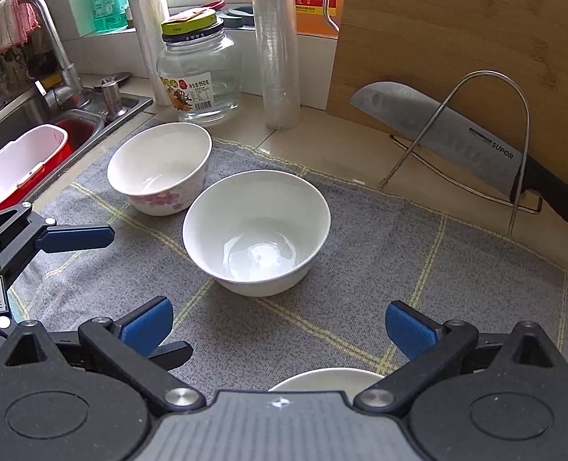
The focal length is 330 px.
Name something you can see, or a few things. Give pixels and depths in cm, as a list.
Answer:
- flowered bowl [161,164]: 34.7 cm
- grey mat [492,276]: 25.0 cm

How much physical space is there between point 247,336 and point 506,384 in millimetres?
206

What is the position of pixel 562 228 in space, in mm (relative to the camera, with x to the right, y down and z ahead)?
(309, 0, 271)

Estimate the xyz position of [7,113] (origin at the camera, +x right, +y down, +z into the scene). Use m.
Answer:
(-0.797, -0.333, 0.658)

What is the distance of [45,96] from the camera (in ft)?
1.590

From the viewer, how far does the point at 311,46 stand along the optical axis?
0.366 metres

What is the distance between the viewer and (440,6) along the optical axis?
0.214 meters

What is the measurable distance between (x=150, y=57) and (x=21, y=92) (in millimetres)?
693

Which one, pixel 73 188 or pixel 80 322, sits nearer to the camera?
pixel 80 322

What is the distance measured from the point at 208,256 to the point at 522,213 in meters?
0.320

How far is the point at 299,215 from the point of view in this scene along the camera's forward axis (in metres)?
0.271

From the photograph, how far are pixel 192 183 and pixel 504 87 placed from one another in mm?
288

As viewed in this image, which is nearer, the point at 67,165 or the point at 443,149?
the point at 443,149

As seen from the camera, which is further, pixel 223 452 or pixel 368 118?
pixel 368 118

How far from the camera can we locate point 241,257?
277 millimetres

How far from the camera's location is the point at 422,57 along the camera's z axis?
24.5 centimetres

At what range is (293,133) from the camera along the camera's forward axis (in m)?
0.399

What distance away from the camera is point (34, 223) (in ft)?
0.553
